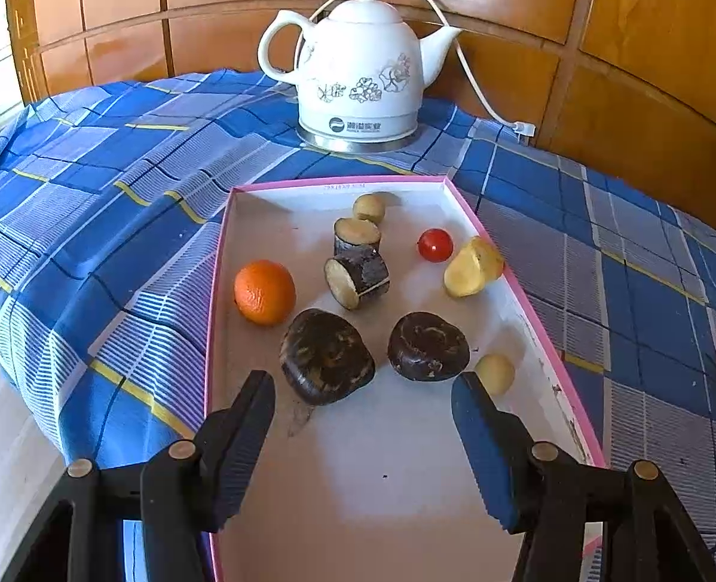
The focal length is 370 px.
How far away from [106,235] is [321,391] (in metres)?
0.259

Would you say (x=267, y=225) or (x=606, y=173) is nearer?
(x=267, y=225)

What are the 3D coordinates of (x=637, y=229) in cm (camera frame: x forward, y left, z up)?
(35.7, -34.9, 7.4)

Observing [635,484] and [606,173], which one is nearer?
[635,484]

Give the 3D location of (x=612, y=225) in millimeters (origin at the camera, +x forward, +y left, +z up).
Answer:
(355, -302, 76)

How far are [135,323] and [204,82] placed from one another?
578 millimetres

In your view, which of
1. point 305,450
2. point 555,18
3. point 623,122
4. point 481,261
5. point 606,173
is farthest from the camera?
point 606,173

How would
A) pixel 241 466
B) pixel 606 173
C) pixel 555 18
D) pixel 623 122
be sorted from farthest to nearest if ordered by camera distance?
pixel 606 173, pixel 623 122, pixel 555 18, pixel 241 466

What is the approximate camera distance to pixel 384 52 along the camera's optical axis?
0.323m

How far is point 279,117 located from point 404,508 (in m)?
0.468

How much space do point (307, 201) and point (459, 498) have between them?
0.811 ft

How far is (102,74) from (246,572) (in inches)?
44.51

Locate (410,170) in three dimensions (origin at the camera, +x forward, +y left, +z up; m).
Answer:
(0.368, -0.055, 0.126)

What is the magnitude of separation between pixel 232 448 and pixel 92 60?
1.145 m

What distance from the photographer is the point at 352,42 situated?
0.317 meters

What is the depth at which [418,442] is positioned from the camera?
0.182m

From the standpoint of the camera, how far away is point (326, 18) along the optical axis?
0.330 m

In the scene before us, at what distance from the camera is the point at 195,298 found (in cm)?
22.4

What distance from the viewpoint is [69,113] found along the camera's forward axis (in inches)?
19.76

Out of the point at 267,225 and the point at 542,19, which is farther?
the point at 542,19

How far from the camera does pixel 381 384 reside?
8.06 inches

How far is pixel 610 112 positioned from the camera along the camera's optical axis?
402 mm

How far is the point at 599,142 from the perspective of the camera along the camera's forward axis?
0.441 m
